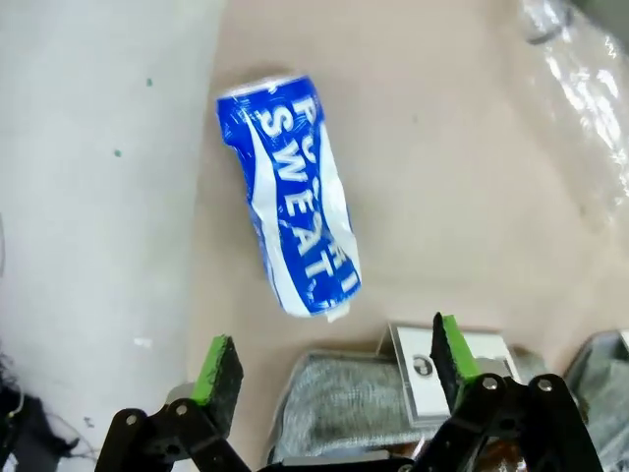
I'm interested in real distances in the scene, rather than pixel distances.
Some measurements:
### I want to know how far the point at (379, 91) is from the point at (394, 420).
21.0 cm.

### For this image, is the camera closer to the point at (125, 435) or not, when compared with the point at (394, 420)?
Yes.

### Of the two, the point at (359, 105) and the point at (272, 149), which is closest to the camera?
The point at (272, 149).

### What's the depth to the point at (379, 91)?
20.8 cm.

### What distance separates the point at (200, 207) from the camera?
21.7 cm.

### Camera-to-point at (484, 386) range?
8.9 cm.

